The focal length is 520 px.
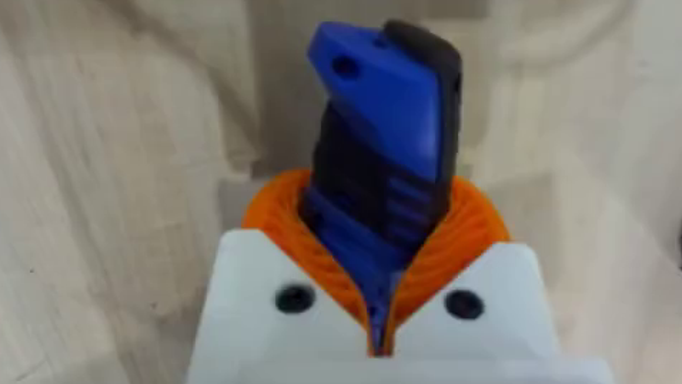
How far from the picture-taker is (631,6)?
0.648 ft

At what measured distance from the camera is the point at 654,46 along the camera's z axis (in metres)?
0.21

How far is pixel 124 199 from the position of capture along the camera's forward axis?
0.690 ft

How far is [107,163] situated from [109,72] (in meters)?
0.04

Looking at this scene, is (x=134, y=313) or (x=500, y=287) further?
(x=134, y=313)

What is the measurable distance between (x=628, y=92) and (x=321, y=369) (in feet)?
0.60

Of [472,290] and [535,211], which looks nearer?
[472,290]

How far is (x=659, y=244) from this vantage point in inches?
10.00

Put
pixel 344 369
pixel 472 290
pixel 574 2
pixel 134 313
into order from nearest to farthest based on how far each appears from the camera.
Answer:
pixel 344 369 < pixel 472 290 < pixel 574 2 < pixel 134 313

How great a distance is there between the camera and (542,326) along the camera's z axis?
11.9 cm

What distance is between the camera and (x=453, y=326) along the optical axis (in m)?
0.12

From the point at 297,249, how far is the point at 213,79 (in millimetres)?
80

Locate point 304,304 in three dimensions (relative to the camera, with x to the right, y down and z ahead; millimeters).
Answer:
(-9, 28, 132)

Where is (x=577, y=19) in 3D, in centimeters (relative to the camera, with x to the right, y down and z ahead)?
(9.2, -6.8, 19.7)

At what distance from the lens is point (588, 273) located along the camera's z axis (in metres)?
0.26

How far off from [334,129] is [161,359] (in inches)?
6.08

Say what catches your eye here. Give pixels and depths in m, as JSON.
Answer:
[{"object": "screwdriver", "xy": [384, 127], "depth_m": 0.151}]

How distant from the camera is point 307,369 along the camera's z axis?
10.9 cm
